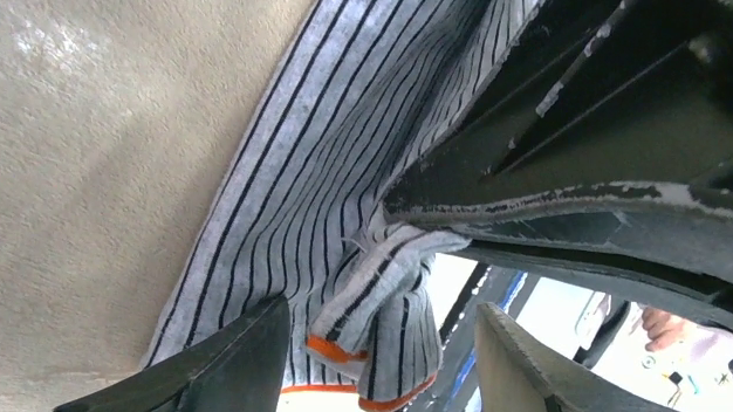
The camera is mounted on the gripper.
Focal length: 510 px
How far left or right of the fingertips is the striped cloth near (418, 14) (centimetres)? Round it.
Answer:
I'd say 1 cm to the right.
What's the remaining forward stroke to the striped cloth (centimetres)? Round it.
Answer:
Looks like 7 cm.
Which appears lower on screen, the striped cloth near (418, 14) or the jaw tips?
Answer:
The jaw tips are lower in the image.
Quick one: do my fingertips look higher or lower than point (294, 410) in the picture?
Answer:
In the picture, the fingertips appear higher than point (294, 410).
